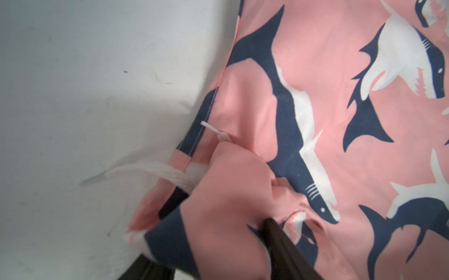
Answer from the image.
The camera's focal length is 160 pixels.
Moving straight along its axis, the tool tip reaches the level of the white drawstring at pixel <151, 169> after 1 centimeter.
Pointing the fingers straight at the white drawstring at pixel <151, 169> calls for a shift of 4 centimeters left and 3 centimeters up.
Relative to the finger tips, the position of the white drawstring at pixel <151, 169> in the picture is higher.
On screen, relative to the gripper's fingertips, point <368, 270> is lower.
